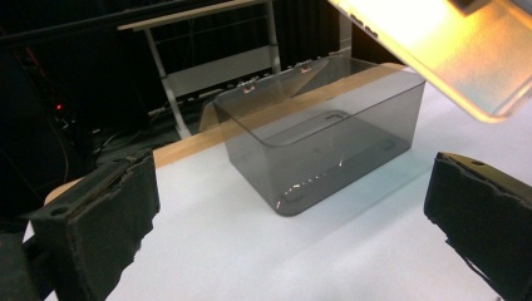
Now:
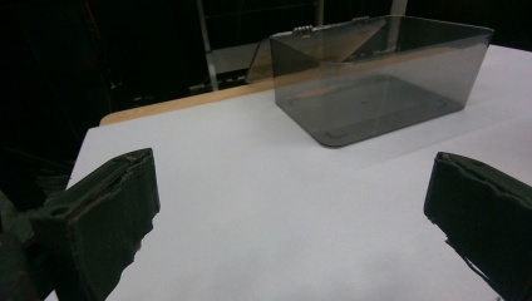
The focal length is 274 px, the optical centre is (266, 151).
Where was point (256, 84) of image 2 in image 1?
[210, 131]
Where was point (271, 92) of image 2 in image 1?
[224, 147]
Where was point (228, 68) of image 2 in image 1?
[188, 90]
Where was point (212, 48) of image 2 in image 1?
[167, 72]
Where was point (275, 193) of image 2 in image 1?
[234, 288]
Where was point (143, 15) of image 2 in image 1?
[88, 48]
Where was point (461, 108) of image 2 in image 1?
[409, 146]
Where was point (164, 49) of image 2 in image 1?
[117, 80]
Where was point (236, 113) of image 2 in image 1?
[189, 178]
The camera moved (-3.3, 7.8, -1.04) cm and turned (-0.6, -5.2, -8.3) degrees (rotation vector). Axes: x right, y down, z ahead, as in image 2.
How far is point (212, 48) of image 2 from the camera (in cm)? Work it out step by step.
Match in image 1: (167, 72)
Lens distortion: small
With the camera's turn undone = (167, 72) rotated by (0.6, 5.2, 8.3) degrees = (206, 60)
Shift in y = 60 - 48 = 12 px
Pixels from centre = 60 - 151 = -91 px
Depth = (focal length * move down - pixels from centre * move ahead) / shift = (274 * 7.8 - (-91) * (-1.04)) / 12 = (2137.2 - 94.64) / 12 = 2042.56 / 12 = 170.2 cm
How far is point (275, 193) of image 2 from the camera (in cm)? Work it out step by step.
Match in image 1: (234, 288)
Lens distortion: small
With the camera's turn undone = (234, 288) rotated by (0.6, 5.2, 8.3) degrees = (240, 279)
Shift in y = 279 - 193 = 86 px
Pixels from centre = 279 - 151 = 128 px
Depth = (focal length * move down - pixels from centre * move ahead) / shift = (274 * 7.8 - 128 * (-1.04)) / 86 = (2137.2 - (-133.12)) / 86 = 2270.32 / 86 = 26.4 cm
